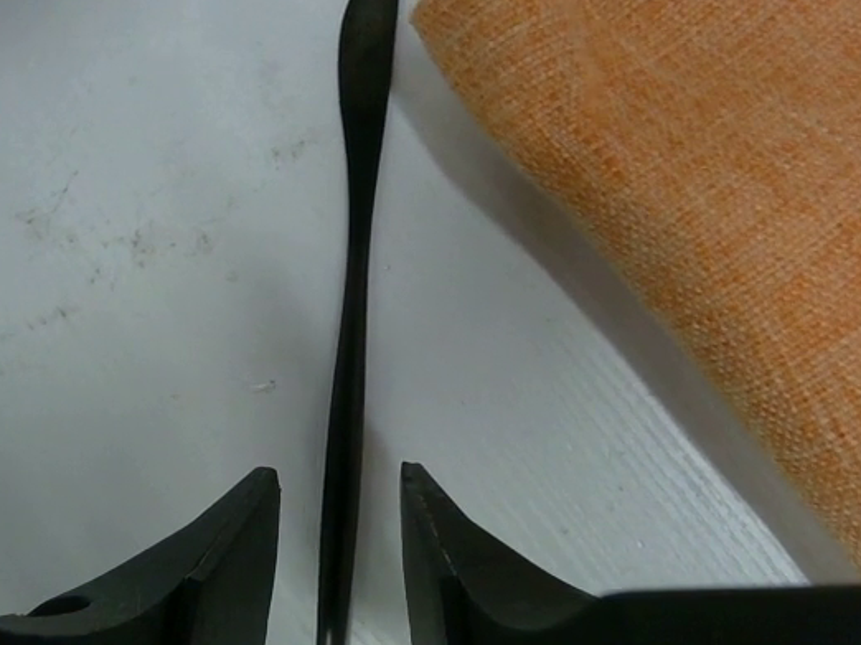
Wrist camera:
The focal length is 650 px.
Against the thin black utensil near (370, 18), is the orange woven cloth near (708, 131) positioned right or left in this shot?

right

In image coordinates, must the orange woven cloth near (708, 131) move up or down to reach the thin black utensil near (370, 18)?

up

